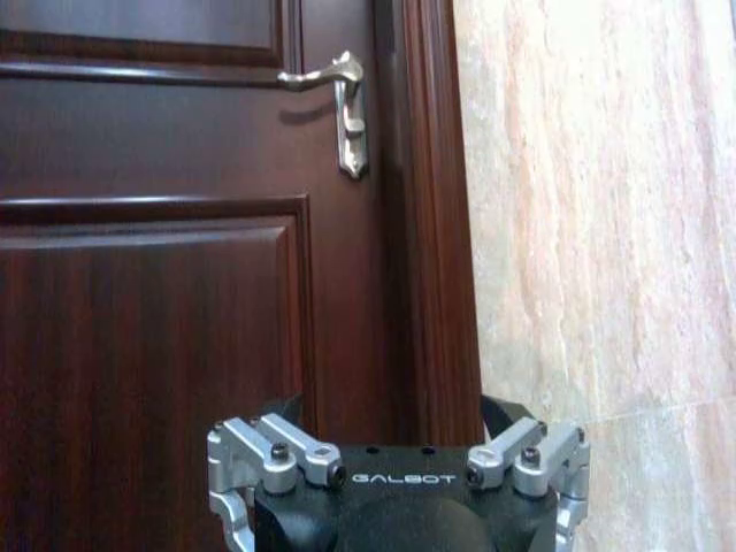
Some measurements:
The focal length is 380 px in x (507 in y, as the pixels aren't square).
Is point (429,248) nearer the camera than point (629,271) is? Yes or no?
Yes
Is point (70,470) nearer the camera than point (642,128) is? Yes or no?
Yes
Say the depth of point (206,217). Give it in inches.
19.8 inches
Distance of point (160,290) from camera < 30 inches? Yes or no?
Yes
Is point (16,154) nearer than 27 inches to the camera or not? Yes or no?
Yes
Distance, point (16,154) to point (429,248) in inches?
20.4 inches
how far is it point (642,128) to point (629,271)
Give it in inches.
6.4 inches
